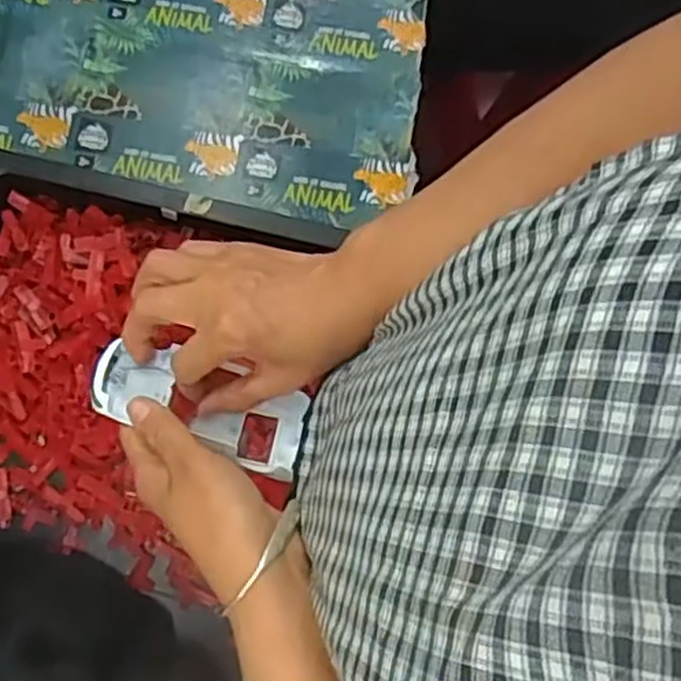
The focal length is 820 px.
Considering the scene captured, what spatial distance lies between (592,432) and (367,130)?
1.749 feet

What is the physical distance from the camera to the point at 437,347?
31.0 cm

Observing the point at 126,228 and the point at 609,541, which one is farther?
the point at 126,228

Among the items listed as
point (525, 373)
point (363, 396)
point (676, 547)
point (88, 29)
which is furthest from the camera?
point (88, 29)

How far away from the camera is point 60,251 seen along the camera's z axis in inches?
22.94

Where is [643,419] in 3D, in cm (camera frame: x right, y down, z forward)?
(6.9, 1.8, 20.4)

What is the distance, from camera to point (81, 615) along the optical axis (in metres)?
0.540

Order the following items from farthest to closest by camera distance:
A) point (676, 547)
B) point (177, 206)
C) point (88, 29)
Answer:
point (88, 29)
point (177, 206)
point (676, 547)

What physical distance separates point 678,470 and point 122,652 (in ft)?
1.508

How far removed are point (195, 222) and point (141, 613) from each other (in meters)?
0.288

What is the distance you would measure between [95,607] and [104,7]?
1.633 feet

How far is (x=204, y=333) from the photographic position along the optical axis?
16.84 inches

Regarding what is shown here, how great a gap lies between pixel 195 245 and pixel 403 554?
0.242 metres

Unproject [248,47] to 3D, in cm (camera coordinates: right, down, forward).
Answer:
(-8.2, -25.7, 70.1)

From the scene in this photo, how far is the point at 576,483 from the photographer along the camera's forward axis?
211 millimetres

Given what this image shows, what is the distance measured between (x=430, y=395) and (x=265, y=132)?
45.3 cm

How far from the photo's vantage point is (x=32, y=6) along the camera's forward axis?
669 mm

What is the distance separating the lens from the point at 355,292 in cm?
43.1

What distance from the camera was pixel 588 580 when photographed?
0.178 m

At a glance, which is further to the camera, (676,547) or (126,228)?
(126,228)

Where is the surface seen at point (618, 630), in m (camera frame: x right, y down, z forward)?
(0.052, 0.056, 0.170)

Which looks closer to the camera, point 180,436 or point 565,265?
point 565,265

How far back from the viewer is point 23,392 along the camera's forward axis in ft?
1.965
